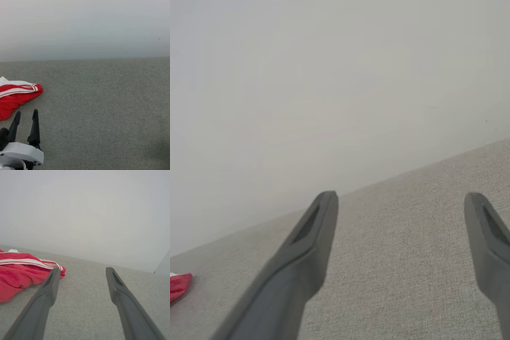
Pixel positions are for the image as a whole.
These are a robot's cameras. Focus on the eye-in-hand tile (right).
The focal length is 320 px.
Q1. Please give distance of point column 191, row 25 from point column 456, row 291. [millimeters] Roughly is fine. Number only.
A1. 608

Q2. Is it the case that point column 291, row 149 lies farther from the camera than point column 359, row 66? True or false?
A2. true

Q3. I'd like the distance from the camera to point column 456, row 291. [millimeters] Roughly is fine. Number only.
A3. 236

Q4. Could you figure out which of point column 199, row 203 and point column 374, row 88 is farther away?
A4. point column 199, row 203

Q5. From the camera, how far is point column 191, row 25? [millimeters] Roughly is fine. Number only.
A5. 595

